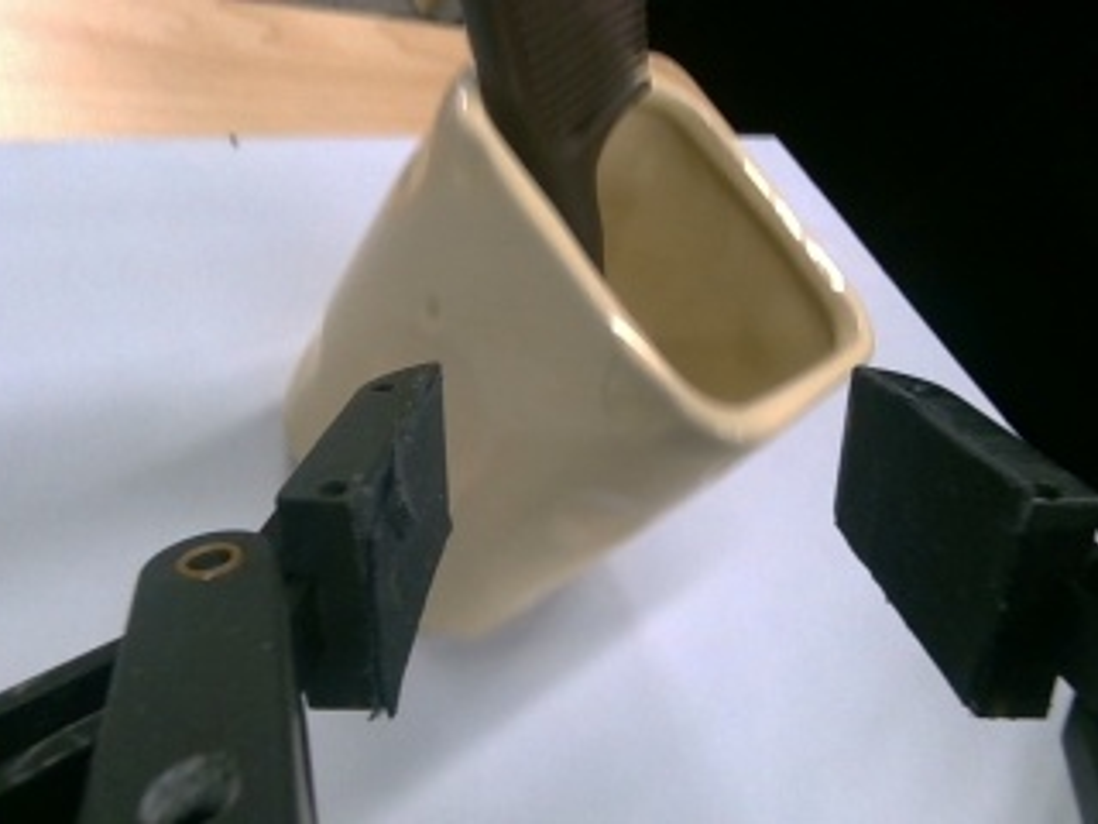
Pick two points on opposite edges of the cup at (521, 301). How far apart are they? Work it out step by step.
True span ≈ 7.4 cm
Opposite edges: (413, 155), (671, 502)
Span in pixels = √((671 − 413)² + (502 − 155)²) = 432 px
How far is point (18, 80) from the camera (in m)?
0.235
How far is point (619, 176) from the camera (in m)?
0.185
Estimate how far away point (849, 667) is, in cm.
27.2
